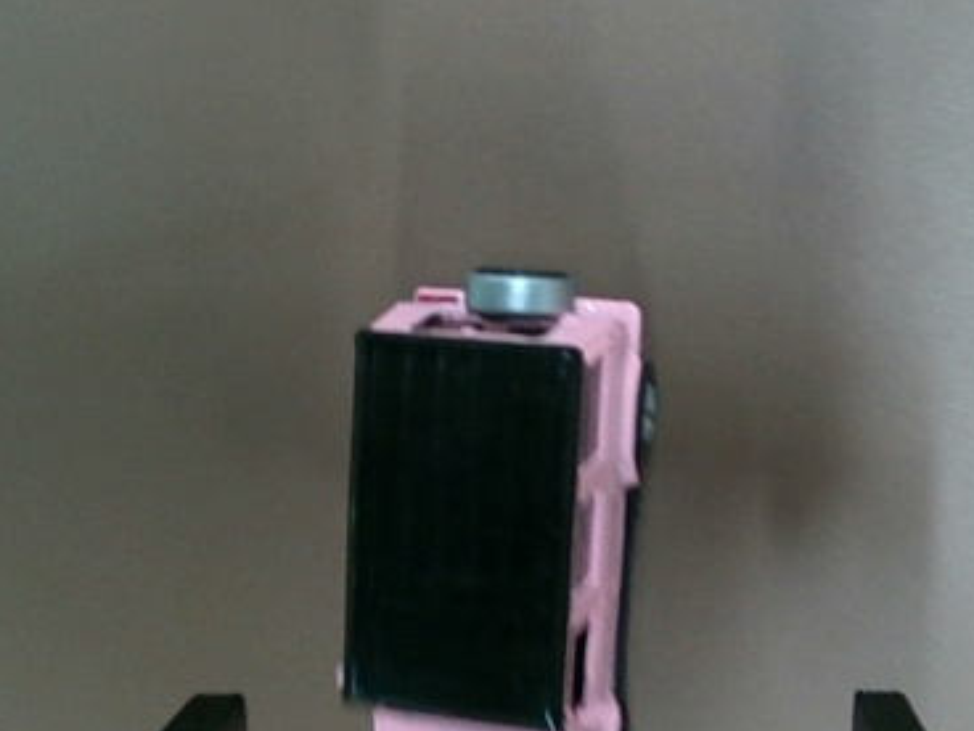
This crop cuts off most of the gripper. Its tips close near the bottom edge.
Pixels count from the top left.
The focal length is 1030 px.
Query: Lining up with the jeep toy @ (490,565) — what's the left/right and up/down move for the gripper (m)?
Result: left by 0.012 metres, up by 0.018 metres
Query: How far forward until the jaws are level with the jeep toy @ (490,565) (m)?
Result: 0.019 metres
